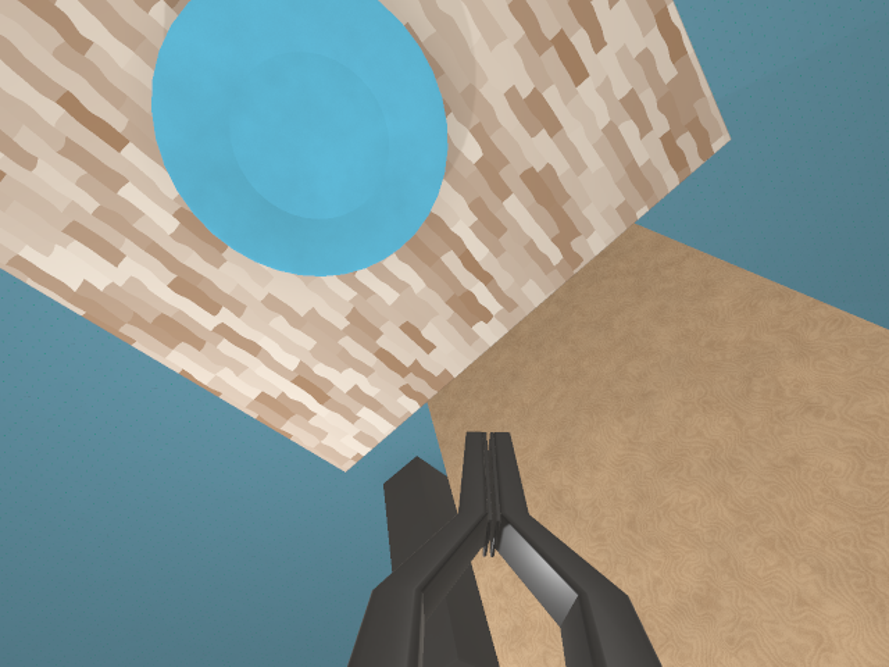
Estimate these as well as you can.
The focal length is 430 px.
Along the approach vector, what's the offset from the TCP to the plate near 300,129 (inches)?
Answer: 11.6 inches
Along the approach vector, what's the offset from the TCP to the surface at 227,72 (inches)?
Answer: 11.4 inches
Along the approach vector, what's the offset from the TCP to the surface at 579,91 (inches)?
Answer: 14.0 inches
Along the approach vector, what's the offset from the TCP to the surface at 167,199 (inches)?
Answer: 10.4 inches
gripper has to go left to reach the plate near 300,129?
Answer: Yes
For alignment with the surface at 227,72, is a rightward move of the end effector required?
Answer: No
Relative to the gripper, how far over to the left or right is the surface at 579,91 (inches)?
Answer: 3.9 inches to the right
